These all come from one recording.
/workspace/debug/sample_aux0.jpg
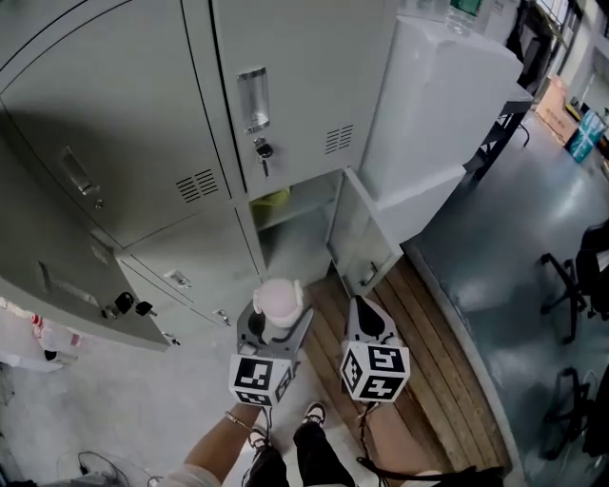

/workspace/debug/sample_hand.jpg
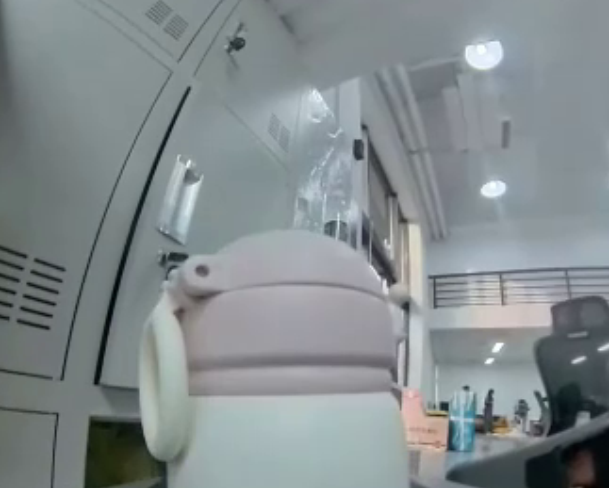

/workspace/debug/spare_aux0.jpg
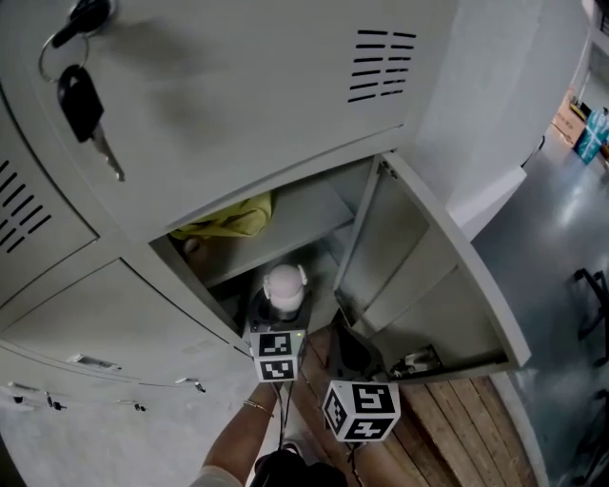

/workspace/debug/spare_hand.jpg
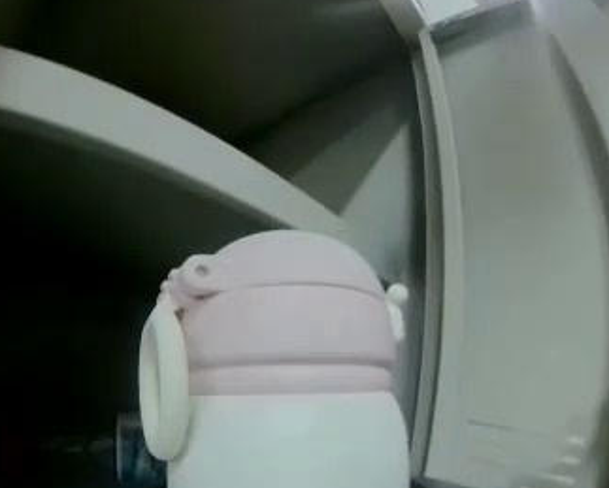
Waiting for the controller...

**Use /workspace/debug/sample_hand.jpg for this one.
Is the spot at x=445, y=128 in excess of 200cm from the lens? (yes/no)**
Yes

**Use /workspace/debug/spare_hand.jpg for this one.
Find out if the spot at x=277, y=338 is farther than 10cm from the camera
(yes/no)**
No

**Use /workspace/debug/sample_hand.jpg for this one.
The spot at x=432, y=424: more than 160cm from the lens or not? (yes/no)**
Yes

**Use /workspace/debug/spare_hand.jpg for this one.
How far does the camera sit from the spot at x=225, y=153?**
The spot at x=225, y=153 sits about 11.4cm away.

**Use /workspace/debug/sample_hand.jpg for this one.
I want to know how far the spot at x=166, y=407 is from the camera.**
Its depth is about 5.0cm.

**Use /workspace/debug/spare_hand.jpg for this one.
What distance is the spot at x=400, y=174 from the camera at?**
Its depth is about 26.7cm.

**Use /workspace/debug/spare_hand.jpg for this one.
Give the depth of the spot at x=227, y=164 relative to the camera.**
Maybe 11.4cm.

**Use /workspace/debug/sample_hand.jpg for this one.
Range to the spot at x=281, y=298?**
I'd estimate 6.5cm.

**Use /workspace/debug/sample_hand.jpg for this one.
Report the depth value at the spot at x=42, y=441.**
Looks like 14.2cm.

